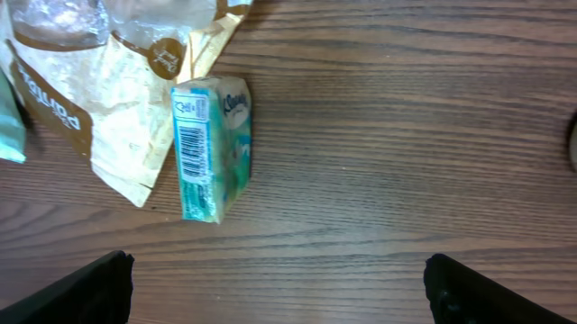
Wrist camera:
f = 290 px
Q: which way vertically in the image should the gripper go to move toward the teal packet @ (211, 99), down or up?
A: Up
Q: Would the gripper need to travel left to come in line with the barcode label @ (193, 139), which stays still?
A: Yes
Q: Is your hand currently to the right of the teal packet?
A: Yes
